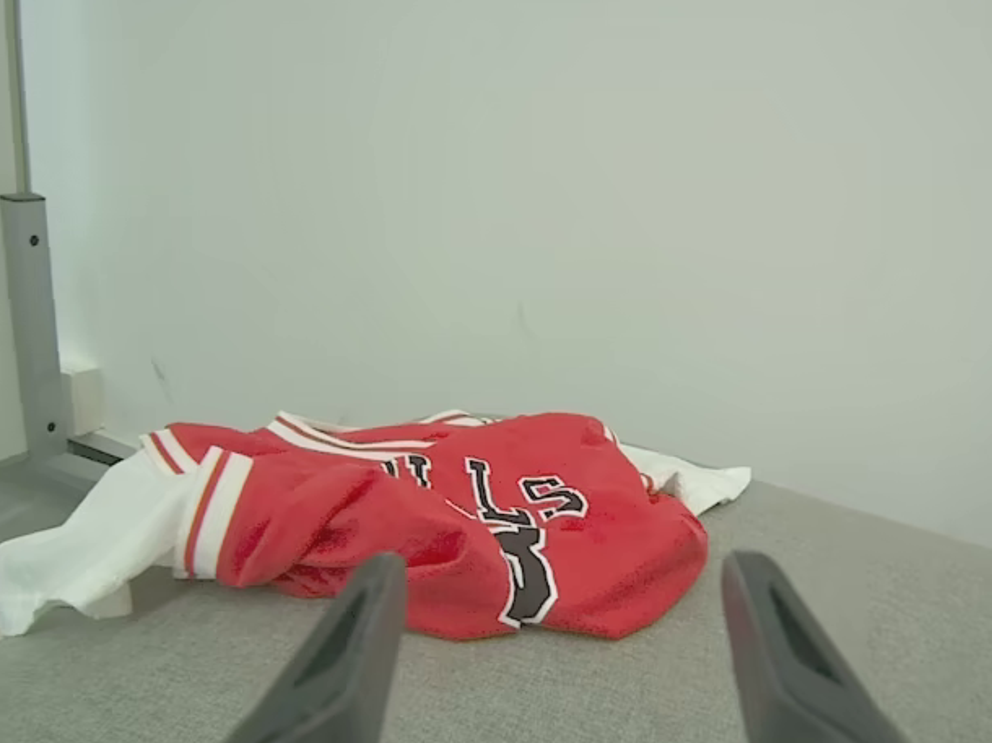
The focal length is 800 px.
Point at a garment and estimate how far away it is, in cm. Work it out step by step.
Location: (550, 538)
Endpoints: (69, 520), (702, 527)
Span in the image = √((702 - 69)² + (527 - 520)²) = 633 px
Real span ≈ 25.8 cm
Depth = focal length × real span / span in the image = 800 × 25.8 / 633 = 32.6 cm
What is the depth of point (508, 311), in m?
0.761
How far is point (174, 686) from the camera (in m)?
0.277
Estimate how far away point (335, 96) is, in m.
0.746
